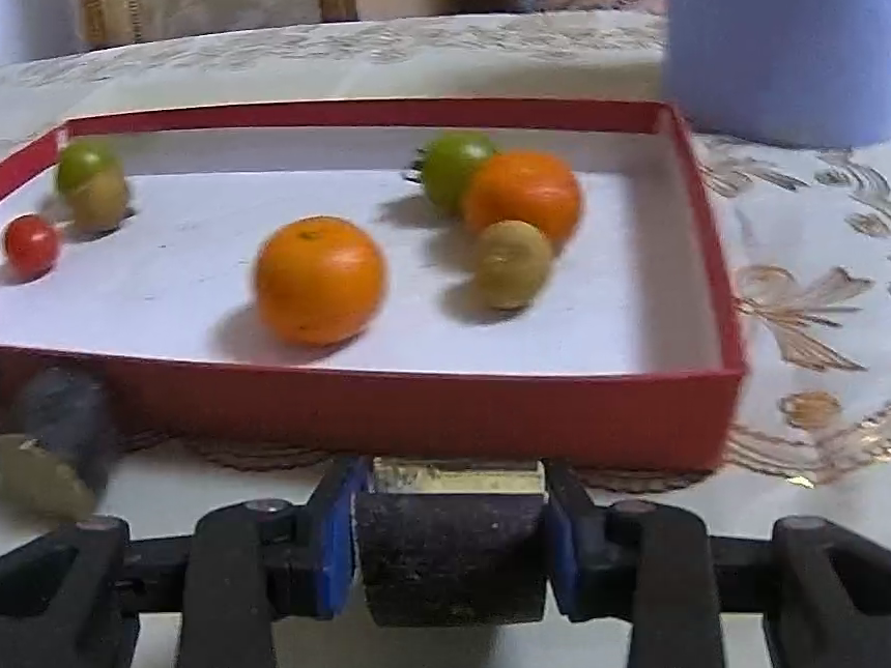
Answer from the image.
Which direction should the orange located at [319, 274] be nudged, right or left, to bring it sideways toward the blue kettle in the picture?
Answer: right
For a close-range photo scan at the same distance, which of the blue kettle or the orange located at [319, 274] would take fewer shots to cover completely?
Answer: the orange
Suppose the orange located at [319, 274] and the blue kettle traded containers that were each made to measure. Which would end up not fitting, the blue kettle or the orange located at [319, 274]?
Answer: the blue kettle
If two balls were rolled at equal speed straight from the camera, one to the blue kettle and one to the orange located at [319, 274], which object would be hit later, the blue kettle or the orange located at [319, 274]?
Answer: the blue kettle
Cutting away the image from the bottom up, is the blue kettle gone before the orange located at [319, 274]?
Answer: no
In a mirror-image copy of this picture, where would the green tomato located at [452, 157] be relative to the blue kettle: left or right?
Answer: right
